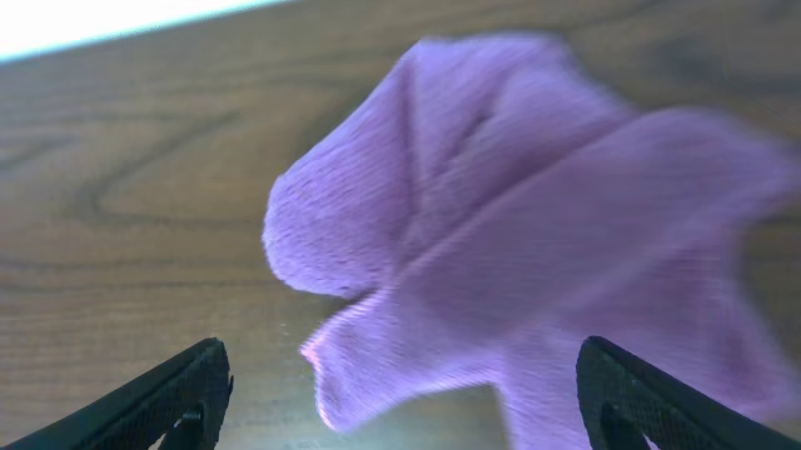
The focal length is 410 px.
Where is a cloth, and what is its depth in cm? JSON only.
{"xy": [502, 250], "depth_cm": 16.0}
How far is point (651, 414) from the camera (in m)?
0.061
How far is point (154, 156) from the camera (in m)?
0.217
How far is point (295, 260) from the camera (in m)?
0.167
